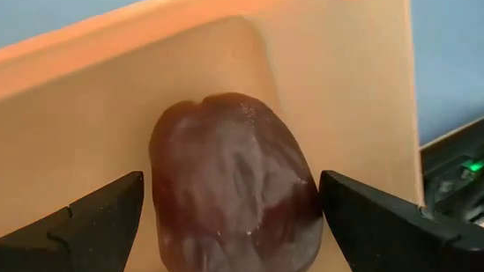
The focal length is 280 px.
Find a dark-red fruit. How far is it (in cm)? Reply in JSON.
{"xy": [233, 194], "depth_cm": 9.2}
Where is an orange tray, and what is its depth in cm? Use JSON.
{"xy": [53, 140], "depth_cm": 13.3}
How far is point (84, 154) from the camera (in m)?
0.139
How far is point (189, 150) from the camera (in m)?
0.097
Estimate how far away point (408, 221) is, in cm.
6.4
